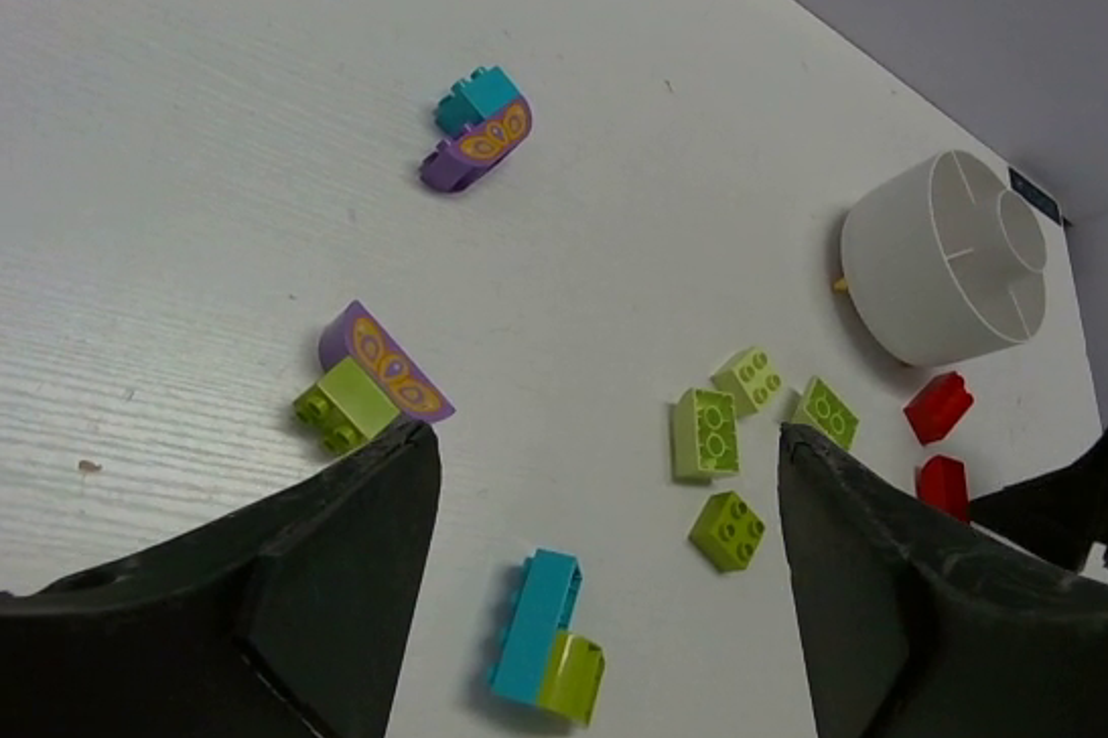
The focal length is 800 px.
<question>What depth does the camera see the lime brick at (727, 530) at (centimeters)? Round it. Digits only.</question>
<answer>44</answer>
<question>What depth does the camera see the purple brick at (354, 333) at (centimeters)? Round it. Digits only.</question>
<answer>33</answer>
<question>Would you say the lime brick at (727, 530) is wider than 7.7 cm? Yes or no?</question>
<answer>No</answer>
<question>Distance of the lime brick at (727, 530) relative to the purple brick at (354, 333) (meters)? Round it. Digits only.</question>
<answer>0.22</answer>
